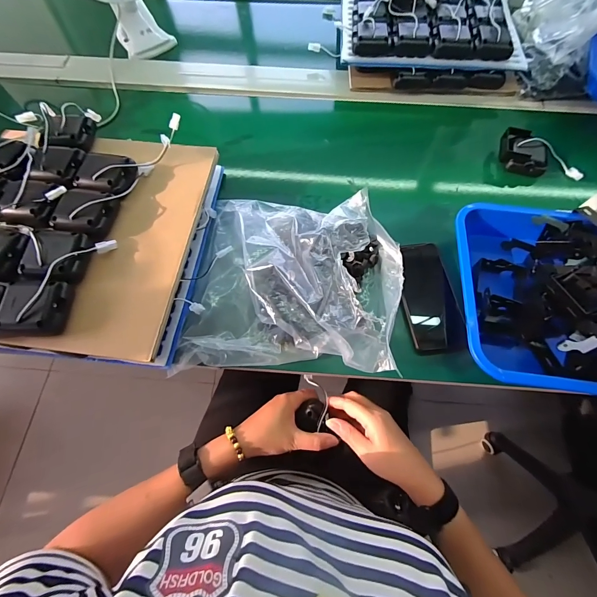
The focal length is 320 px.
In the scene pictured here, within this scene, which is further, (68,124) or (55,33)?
(55,33)

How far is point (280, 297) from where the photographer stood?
39.9 cm

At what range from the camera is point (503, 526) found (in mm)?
1013

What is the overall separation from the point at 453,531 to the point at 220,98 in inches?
33.53

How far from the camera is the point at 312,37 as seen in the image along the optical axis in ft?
6.909

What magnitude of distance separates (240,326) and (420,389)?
3.007 ft

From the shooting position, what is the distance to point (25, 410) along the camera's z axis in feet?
3.691

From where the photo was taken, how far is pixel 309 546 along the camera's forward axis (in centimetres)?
24.8

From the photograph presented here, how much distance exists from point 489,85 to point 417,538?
0.773m

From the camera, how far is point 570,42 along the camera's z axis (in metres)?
0.563

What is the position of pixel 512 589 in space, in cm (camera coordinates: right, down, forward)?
(22.2, 30.1, 34.1)

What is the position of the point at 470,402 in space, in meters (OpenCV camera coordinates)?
(0.590, 0.357, 1.110)

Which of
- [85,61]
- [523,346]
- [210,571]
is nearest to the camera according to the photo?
[210,571]

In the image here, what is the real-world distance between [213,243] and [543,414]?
3.773 feet

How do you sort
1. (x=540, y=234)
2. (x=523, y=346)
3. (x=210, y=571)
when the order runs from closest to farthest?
(x=210, y=571)
(x=523, y=346)
(x=540, y=234)

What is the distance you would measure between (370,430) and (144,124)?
64.4 centimetres

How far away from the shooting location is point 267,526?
251 millimetres

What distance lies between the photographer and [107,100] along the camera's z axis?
2.031 ft

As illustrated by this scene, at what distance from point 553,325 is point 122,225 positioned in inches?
23.54

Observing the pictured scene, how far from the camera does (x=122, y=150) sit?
49.5 centimetres

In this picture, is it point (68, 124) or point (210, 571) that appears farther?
point (68, 124)

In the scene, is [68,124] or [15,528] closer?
[68,124]

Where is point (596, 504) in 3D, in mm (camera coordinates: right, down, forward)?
(577, 399, 636)
